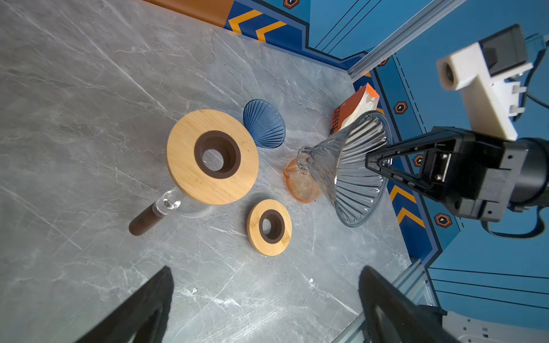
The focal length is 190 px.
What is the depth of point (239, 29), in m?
0.53
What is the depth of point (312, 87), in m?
0.62
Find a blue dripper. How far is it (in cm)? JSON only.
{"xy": [264, 123], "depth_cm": 40.9}
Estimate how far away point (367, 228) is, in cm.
58.5
